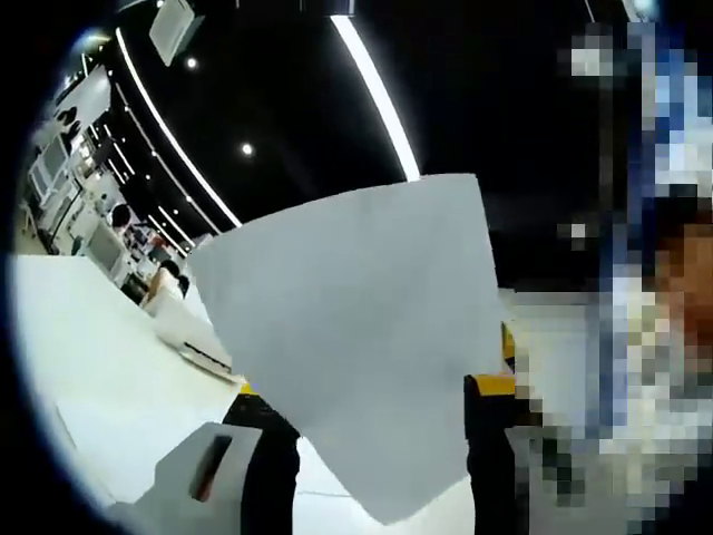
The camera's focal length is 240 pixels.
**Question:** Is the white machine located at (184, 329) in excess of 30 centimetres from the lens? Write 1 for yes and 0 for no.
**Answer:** 1

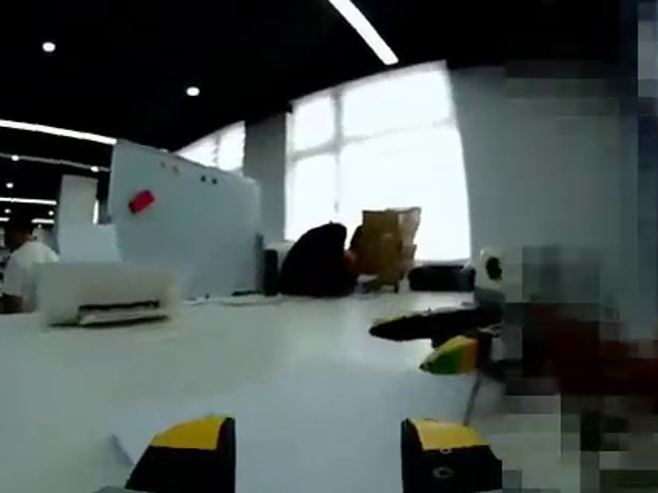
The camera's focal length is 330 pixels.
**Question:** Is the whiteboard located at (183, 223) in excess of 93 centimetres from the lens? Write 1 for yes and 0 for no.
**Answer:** 1

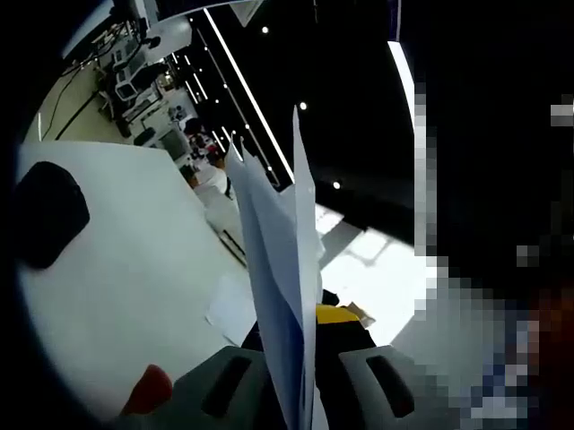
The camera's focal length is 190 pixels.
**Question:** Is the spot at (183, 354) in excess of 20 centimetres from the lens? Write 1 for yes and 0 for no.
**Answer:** 0

